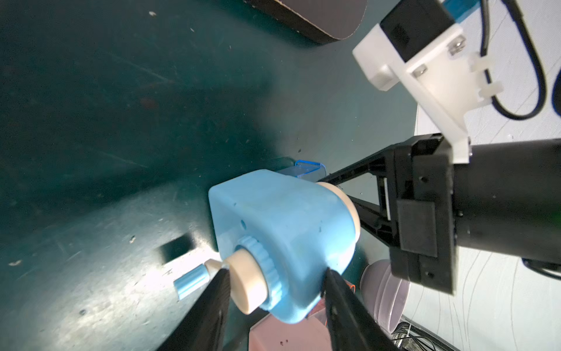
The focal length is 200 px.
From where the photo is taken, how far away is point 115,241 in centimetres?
10.2

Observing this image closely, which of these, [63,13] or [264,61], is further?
[264,61]

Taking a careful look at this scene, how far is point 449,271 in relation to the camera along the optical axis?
92 millimetres

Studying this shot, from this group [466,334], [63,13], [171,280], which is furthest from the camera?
[466,334]

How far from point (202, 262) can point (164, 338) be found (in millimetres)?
50

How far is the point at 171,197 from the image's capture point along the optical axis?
0.117m

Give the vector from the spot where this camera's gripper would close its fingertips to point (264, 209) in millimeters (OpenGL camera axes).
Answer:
(-7, 33, -3)

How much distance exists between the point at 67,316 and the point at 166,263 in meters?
0.044

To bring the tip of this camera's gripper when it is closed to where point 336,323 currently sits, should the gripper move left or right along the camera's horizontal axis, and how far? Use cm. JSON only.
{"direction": "right", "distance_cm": 2.4}

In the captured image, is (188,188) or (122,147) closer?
(122,147)

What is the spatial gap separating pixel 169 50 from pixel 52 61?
0.149 ft

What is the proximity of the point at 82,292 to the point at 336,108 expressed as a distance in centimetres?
23.4

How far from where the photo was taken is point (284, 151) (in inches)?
6.79

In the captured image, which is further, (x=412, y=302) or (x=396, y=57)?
(x=412, y=302)

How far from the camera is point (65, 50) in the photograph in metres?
0.080

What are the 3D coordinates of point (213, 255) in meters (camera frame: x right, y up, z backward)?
(-0.047, -0.057, -0.144)

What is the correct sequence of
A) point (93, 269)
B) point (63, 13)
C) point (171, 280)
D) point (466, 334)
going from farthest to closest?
point (466, 334), point (171, 280), point (93, 269), point (63, 13)

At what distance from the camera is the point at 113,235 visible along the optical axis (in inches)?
3.99

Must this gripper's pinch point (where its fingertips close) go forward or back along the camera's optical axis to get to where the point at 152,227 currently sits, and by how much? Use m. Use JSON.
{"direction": "forward", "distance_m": 0.018}

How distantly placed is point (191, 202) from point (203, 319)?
7.3 centimetres

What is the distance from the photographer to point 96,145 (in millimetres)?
91

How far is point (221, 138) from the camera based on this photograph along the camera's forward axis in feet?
0.431

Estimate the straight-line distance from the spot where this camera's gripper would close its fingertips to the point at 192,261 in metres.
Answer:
0.070

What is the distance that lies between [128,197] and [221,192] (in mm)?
47

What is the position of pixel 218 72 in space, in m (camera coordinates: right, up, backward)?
(-0.037, 0.058, -0.123)

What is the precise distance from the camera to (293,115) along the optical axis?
0.173m

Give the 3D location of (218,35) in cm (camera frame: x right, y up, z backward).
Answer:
(-3.5, 7.7, -11.9)
